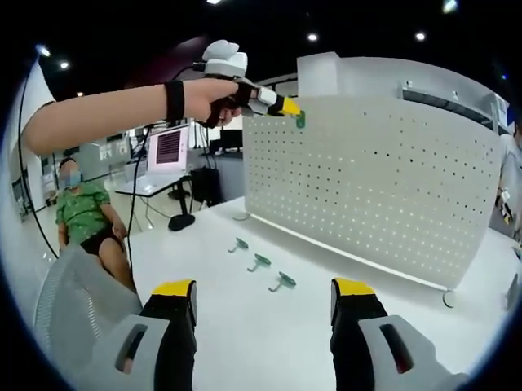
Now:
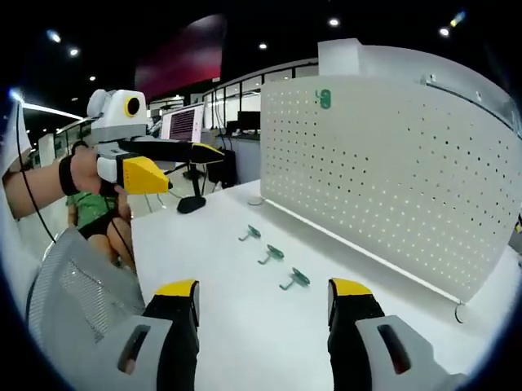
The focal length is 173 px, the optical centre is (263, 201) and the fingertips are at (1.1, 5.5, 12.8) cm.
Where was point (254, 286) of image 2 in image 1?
[245, 290]
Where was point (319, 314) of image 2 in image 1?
[307, 311]
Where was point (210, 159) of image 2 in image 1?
[196, 178]
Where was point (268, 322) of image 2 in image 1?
[261, 321]
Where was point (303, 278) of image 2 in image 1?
[289, 280]
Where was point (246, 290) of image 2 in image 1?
[238, 294]
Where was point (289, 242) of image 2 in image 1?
[275, 250]
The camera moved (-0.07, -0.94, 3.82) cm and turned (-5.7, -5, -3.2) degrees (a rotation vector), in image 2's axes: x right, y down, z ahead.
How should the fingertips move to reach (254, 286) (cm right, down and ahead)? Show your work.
In image 1: (245, 290)
Lens distortion: too large to triangulate
Estimated depth ≈ 27.5 cm
Right of the camera ≈ -1.7 cm
Down from the camera ≈ 14.8 cm
From the fingertips = (right, down, depth) - fingertips = (-1.7, 14.8, 27.5) - (1.1, 5.5, 12.8) = (-2.8, 9.3, 14.7) cm
Between the fingers? no
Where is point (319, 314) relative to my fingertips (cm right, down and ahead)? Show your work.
In image 1: (307, 311)
Lens distortion: too large to triangulate
Estimated depth ≈ 22.0 cm
Right of the camera ≈ 8.8 cm
Down from the camera ≈ 17.7 cm
From the fingertips = (right, down, depth) - fingertips = (8.8, 17.7, 22.0) - (1.1, 5.5, 12.8) = (7.7, 12.2, 9.2) cm
Between the fingers? no
